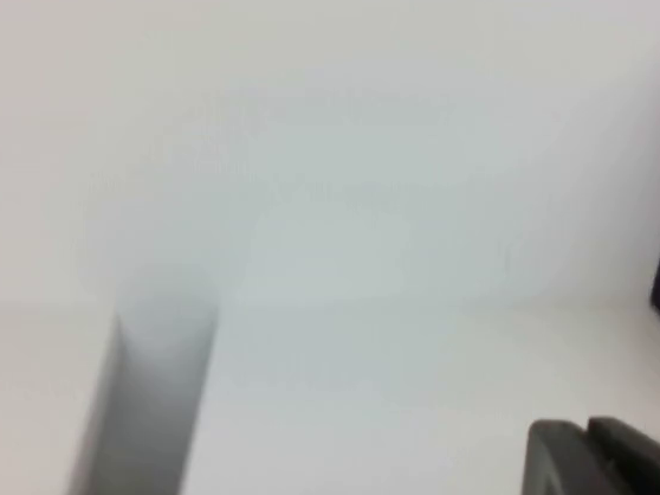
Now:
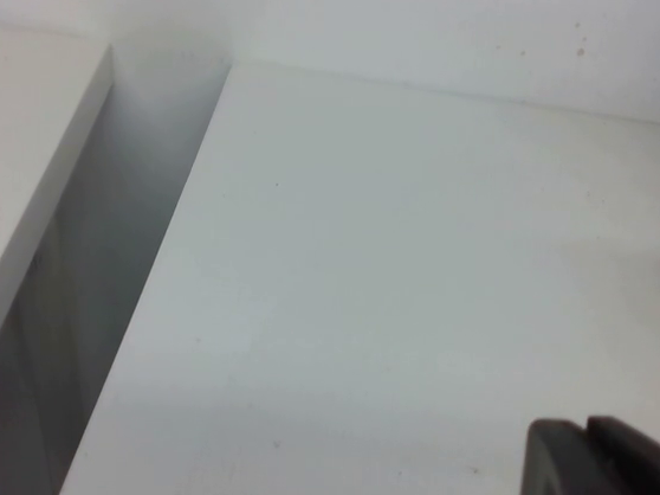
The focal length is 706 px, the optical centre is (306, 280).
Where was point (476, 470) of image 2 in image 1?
out of view
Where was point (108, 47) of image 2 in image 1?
[116, 318]
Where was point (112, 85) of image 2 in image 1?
[124, 346]
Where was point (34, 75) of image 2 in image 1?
[59, 362]
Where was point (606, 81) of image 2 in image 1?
[534, 274]
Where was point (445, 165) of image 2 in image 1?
[410, 385]
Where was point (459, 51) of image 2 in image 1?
[406, 273]
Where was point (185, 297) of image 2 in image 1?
out of view
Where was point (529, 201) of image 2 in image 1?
[484, 411]
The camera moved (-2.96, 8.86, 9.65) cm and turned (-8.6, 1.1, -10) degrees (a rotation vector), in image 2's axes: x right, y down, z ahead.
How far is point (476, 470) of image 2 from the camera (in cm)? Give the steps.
Same point in image 1: out of view, so can't triangulate
Depth by eye ~ 29.0 cm
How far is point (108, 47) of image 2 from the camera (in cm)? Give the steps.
Same point in image 1: (116, 318)
Lens distortion: small
Corrected for the turn = (116, 318) rotated by (8.6, -1.1, 10) degrees = (106, 177)
Parallax in y = 177 - 47 = 130 px
Pixels from centre = 177 - 280 = -103 px
Depth = (focal length * move down - pixels from centre * move ahead) / parallax = (706 * 8.86 - (-103) * 9.65) / 130 = (6255.16 - (-993.95)) / 130 = 7249.11 / 130 = 55.8 cm
